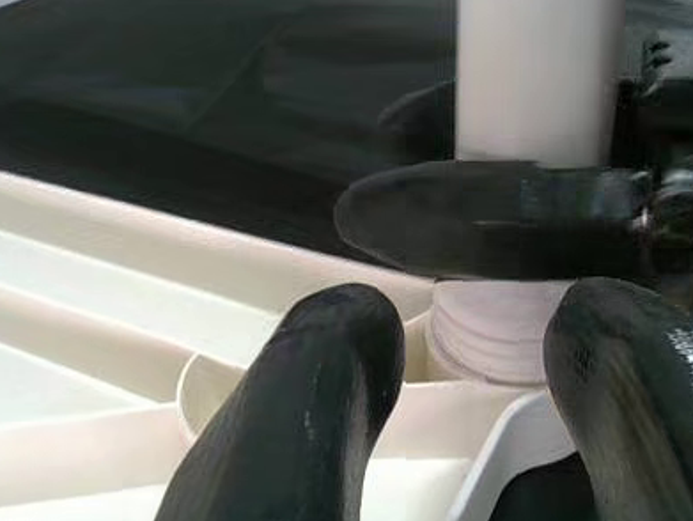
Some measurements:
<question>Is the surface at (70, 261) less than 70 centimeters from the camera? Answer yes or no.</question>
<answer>Yes.</answer>
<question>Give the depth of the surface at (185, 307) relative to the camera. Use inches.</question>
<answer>Around 9.6 inches.</answer>
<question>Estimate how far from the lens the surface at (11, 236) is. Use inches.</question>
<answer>Around 11.3 inches.</answer>
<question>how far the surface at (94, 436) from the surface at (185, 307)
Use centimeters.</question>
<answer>Around 5.5 centimeters.</answer>
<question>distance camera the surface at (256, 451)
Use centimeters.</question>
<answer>Around 6.3 centimeters.</answer>
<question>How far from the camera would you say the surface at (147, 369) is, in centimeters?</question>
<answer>Around 23.1 centimeters.</answer>
